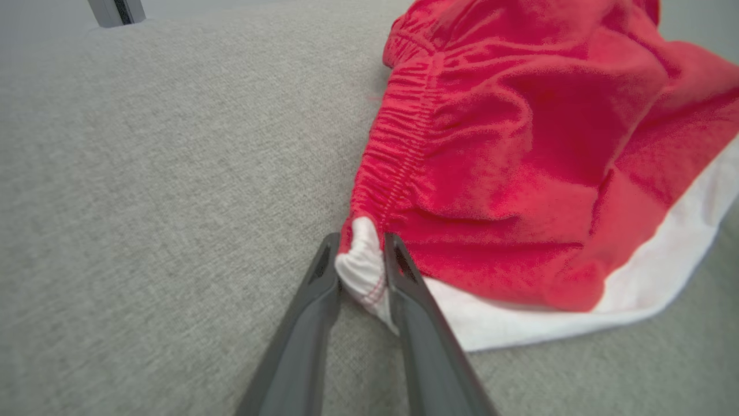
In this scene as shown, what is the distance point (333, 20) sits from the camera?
0.234 meters

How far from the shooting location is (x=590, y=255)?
107 millimetres

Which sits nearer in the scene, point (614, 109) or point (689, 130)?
point (614, 109)

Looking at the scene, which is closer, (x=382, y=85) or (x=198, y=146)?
(x=198, y=146)

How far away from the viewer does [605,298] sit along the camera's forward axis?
0.114 metres

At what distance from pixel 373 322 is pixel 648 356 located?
4.89 inches

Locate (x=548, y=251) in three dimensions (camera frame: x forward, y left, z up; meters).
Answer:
(0.100, -0.063, -0.011)

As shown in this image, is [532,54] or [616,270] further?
[616,270]

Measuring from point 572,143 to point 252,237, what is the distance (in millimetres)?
119

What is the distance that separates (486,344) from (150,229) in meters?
0.120

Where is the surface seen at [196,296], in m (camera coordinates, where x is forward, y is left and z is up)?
(0.085, 0.053, -0.023)

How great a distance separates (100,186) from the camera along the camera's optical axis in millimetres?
99

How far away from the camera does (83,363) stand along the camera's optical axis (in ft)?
0.226

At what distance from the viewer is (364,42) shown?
0.713 ft

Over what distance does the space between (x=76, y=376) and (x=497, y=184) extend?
13.1cm

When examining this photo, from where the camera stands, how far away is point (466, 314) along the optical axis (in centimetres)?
9.7

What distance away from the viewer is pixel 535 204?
0.318ft

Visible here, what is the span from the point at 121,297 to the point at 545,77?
0.147 metres

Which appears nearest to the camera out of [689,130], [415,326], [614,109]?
[415,326]

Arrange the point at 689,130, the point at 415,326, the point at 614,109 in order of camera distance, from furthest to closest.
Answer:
the point at 689,130, the point at 614,109, the point at 415,326

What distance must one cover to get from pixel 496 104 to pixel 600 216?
0.209 ft

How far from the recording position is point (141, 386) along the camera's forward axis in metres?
0.069

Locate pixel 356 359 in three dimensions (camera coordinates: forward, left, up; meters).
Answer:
(0.085, 0.004, -0.042)
